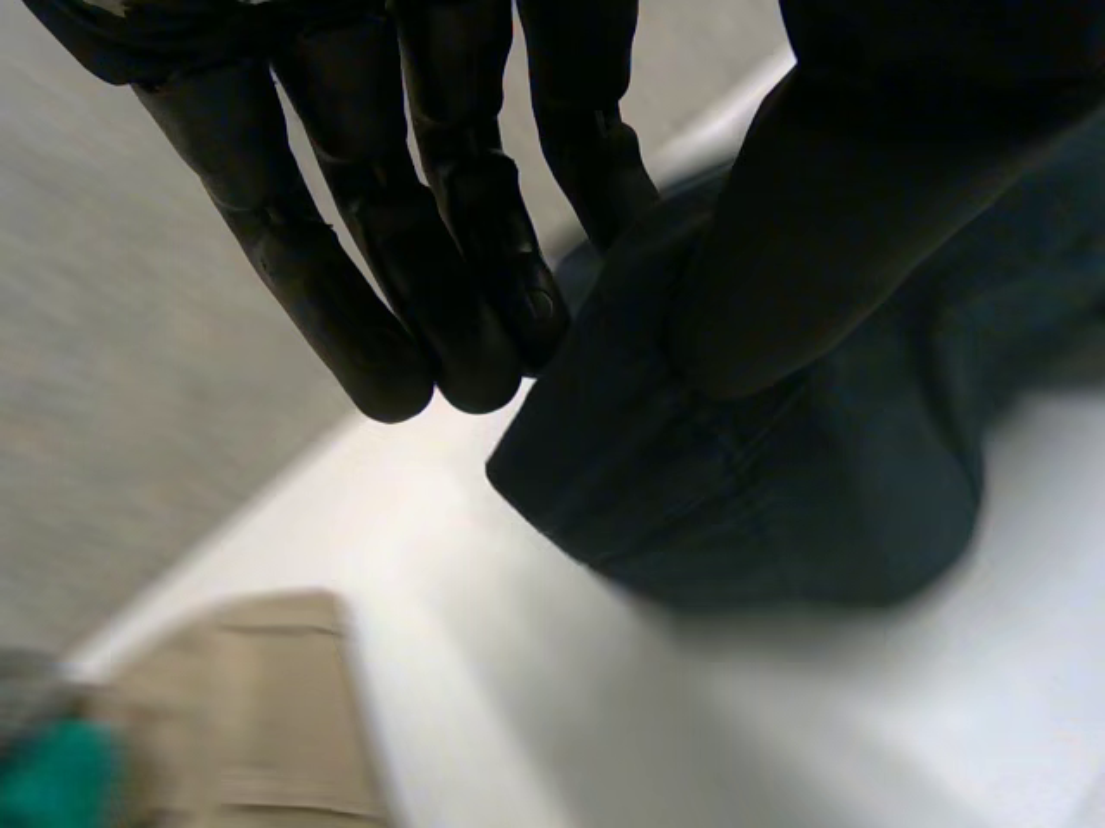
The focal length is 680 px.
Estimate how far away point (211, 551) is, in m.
0.565
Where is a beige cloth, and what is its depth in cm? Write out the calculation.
Position in the image: (239, 723)
Edge pixels: (127, 758), (356, 705)
Size in the image = sqrt((356 - 127)^2 + (758 - 705)^2) = 235 px
Physical size: about 10.6 cm
Depth = focal length * physical size / size in the image = 680 * 10.6 / 235 = 30.7 cm
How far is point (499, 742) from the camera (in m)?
0.271
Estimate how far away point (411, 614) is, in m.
0.356
